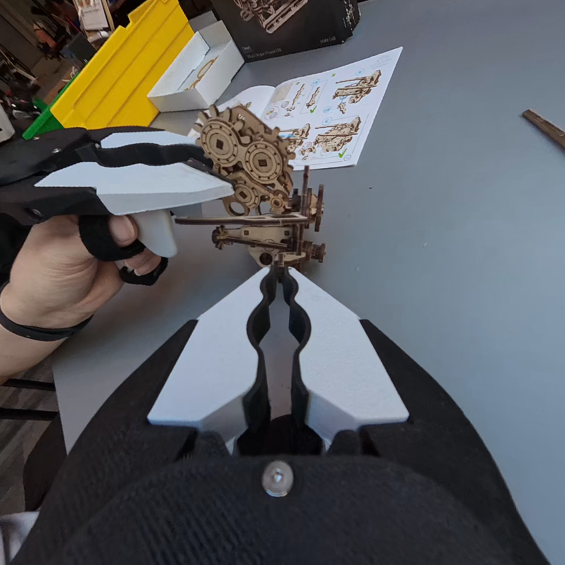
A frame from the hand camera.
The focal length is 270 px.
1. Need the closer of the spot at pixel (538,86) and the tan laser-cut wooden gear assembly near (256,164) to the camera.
tan laser-cut wooden gear assembly near (256,164)
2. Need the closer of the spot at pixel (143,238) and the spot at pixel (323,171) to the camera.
spot at pixel (143,238)
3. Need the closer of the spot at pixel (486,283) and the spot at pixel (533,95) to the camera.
spot at pixel (486,283)
